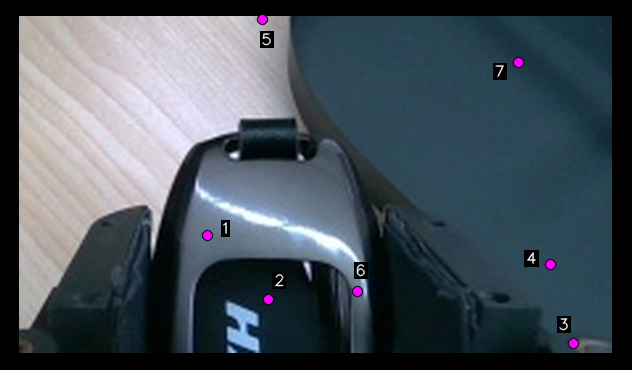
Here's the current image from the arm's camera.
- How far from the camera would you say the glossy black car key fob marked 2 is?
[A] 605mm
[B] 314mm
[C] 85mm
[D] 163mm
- C
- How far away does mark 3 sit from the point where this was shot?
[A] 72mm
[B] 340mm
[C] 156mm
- A
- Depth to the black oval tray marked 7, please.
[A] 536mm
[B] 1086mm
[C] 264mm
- C
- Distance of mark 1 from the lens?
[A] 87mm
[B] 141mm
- A
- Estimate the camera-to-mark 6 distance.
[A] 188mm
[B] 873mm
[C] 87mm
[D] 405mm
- C
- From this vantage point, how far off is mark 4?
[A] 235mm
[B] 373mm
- A
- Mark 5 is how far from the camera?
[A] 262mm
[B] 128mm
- A
